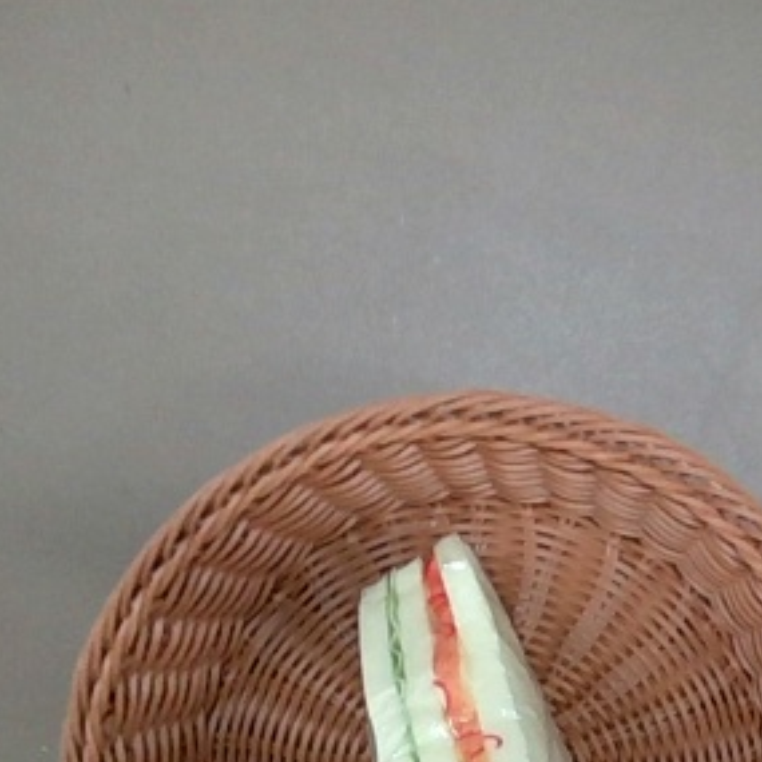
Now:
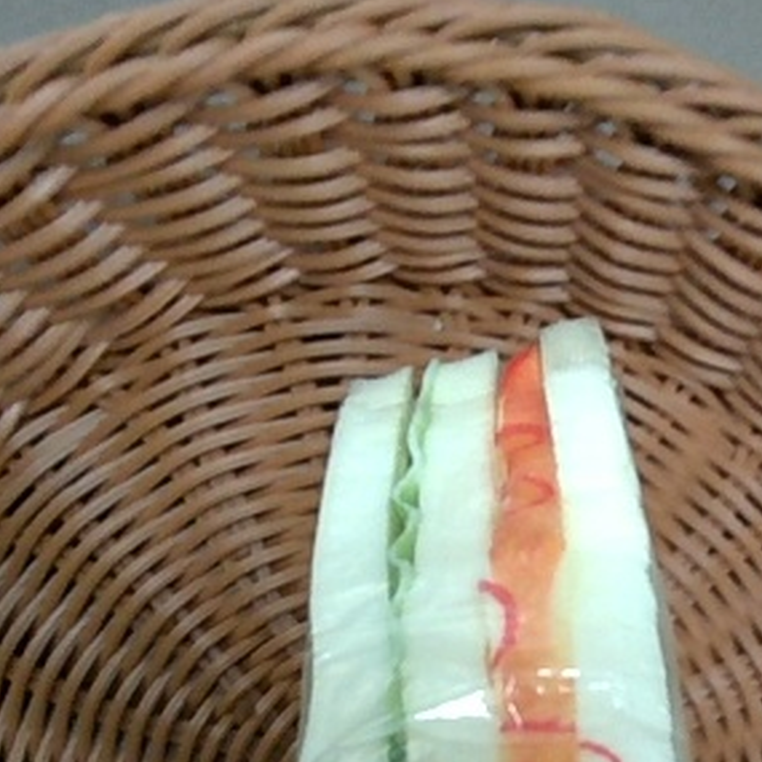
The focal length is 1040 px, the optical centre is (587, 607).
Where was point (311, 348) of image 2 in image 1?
[372, 554]
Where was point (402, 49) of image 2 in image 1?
[380, 437]
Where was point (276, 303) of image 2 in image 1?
[350, 535]
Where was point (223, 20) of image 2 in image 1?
[298, 444]
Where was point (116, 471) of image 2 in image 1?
[296, 638]
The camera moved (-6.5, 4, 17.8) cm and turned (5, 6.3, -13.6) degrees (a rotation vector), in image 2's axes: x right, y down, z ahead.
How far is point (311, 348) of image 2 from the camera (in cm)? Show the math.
Match in image 1: (372, 554)
Lens distortion: small
Corrected for the turn = (372, 554) rotated by (-5, -6.3, 13.6) degrees = (260, 580)
Parallax in y = 580 - 348 = 232 px
Pixels from centre = 580 - 607 = -27 px
Depth = (focal length · move down - pixels from centre · move ahead) / parallax = (1040 · 4 - (-27) · 17.8) / 232 = (4160 - (-480.6)) / 232 = 4640.6 / 232 = 20.0 cm
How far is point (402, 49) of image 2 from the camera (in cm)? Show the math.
Match in image 1: (380, 437)
Lens distortion: small
Corrected for the turn = (380, 437) rotated by (-5, -6.3, 13.6) degrees = (299, 467)
Parallax in y = 467 - 49 = 418 px
Pixels from centre = 467 - 607 = -140 px
Depth = (focal length · move down - pixels from centre · move ahead) / parallax = (1040 · 4 - (-140) · 17.8) / 418 = (4160 - (-2492)) / 418 = 6652 / 418 = 15.9 cm
